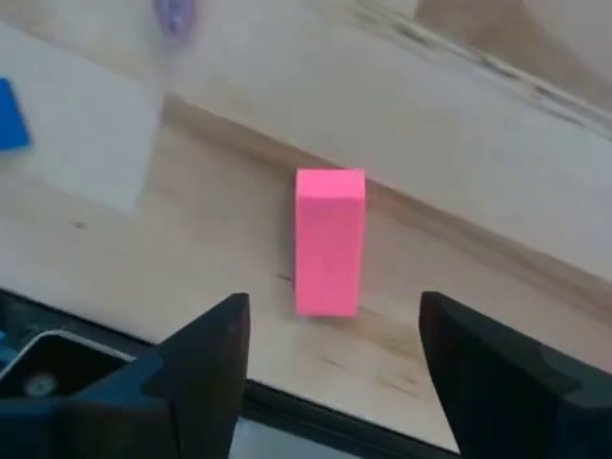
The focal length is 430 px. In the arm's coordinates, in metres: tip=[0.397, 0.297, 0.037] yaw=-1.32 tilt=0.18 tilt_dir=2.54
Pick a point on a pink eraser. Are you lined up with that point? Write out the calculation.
Pink eraser: pixel (330, 242)
Where the gripper would land: (346, 251)
Error right in the picture ≈ -0.005 m
Error up in the picture ≈ 0.003 m
Picture right, in the arm's axes = (cos(yaw), sin(yaw)) = (cos(-1.32), sin(-1.32)) = (0.248, -0.969)
Picture up, in the arm's axes = (-sin(yaw), cos(yaw)) = (0.969, 0.248)
Move = error right · picture right + error up · picture up = -0.005 · (0.248, -0.969) + 0.003 · (0.969, 0.248) = (0.002, 0.006) m
Goal = tip + move = (0.397, 0.297) + (0.002, 0.006) = (0.399, 0.303) m
Length of the move = √(0.002² + 0.006²) = 0.006 m
Lined up (within 0.02 m)? 0.006 < 0.02, so yes
